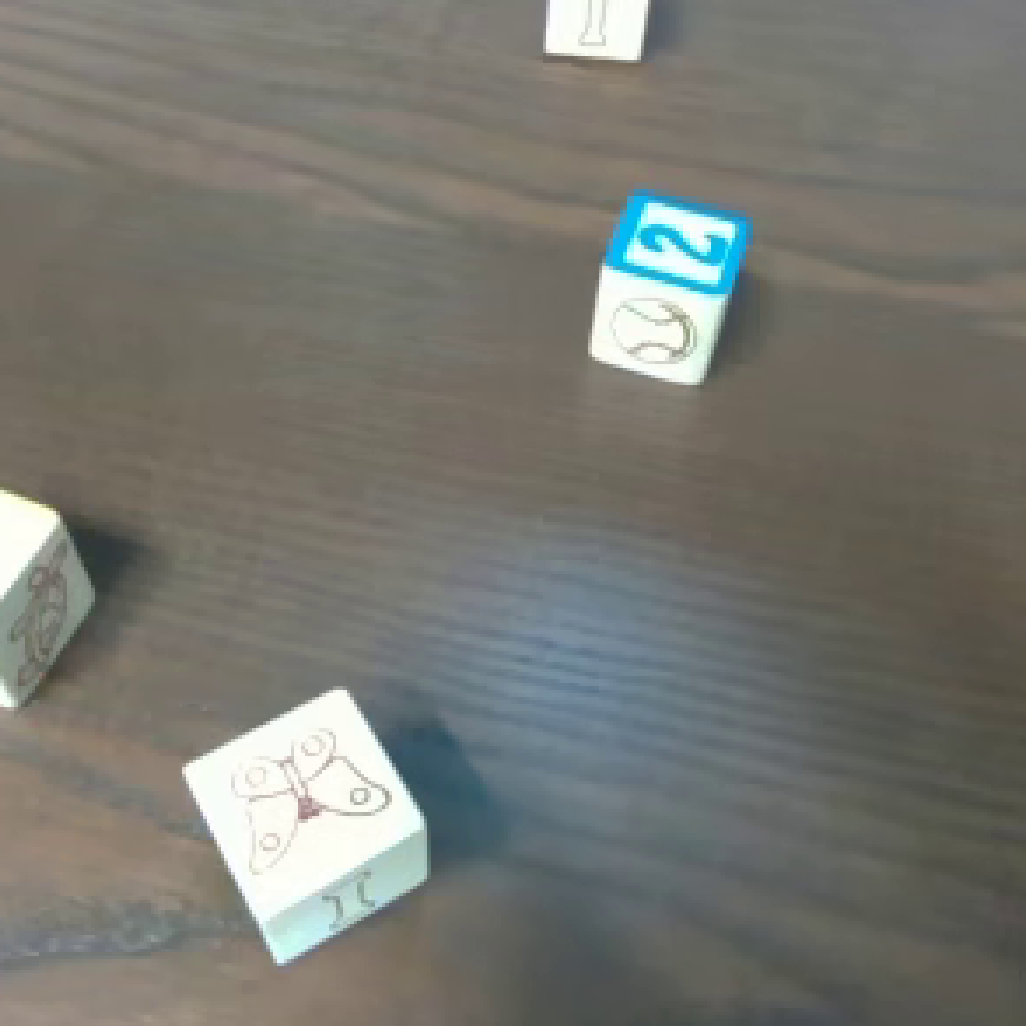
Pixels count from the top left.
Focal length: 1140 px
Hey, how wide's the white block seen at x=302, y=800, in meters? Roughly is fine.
0.03 meters
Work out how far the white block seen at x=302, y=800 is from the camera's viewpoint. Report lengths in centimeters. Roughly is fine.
18 centimeters
